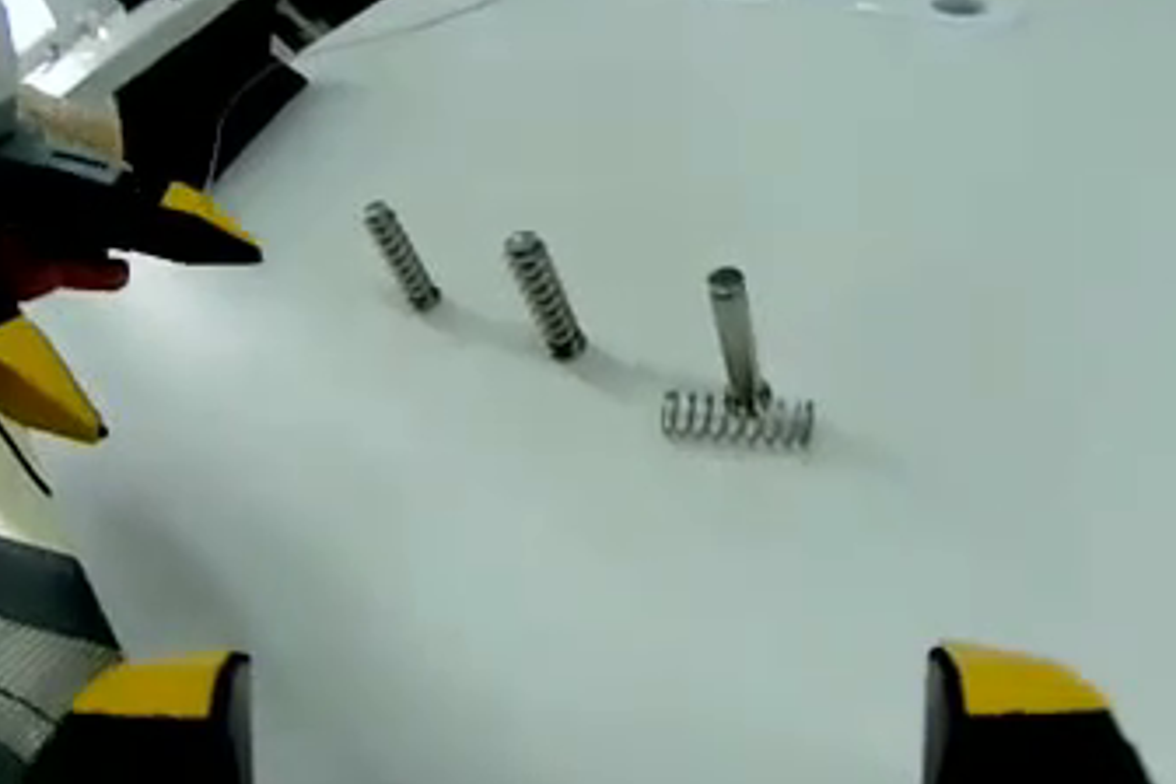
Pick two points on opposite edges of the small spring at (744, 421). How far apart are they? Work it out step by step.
Physical size ≈ 5.4 cm
Endpoints: (662, 415), (812, 426)
Size in the image = √((812 − 662)² + (426 − 415)²) = 150 px
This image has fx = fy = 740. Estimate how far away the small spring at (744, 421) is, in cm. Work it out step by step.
Distance = focal length × physical size ÷ size in the image = 740 × 5.4 ÷ 150 = 26.6 cm
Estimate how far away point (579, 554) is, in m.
0.232
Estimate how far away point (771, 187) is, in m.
0.344
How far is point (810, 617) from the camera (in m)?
0.194
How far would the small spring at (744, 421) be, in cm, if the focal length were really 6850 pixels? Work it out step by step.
Distance = focal length × physical size ÷ size in the image = 6850 × 5.4 ÷ 150 = 246.6 cm
